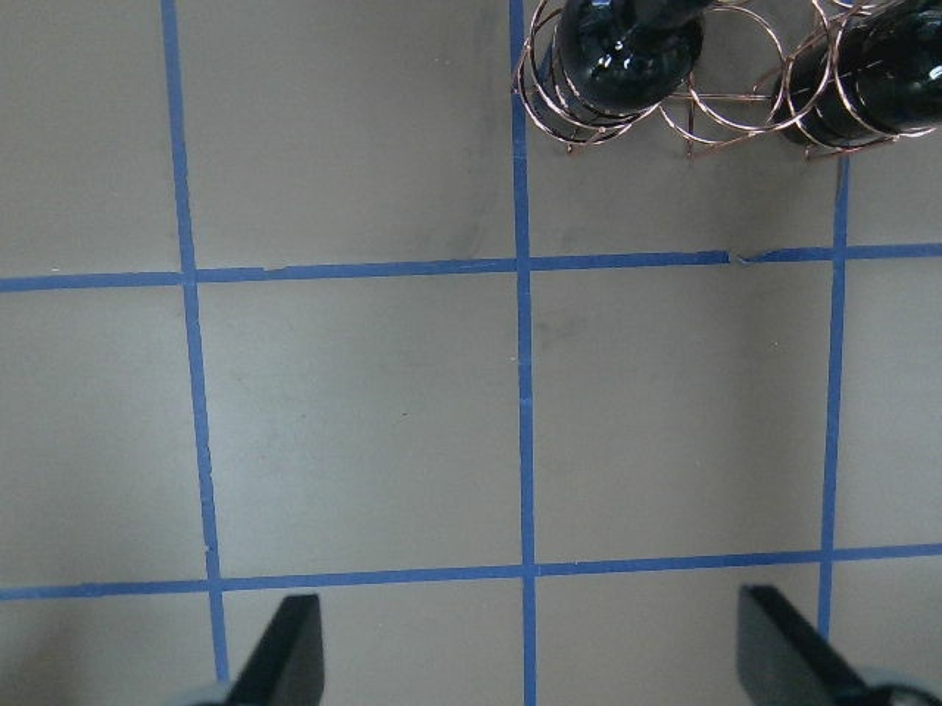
wrist view, fingers at the bottle at (891,47), up or down?

up

Along the approach vector, what's the offset from the TCP to the bottle at (891,47)?

0.211m

Does reaching the bottle at (891,47) mean moving the hand left or right?

right

